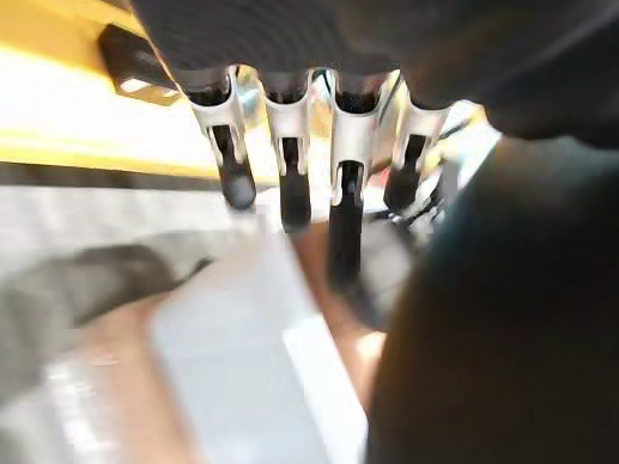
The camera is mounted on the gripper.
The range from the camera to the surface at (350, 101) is 98 millimetres.
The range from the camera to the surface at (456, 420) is 75 millimetres.
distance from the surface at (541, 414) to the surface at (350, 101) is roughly 83 millimetres
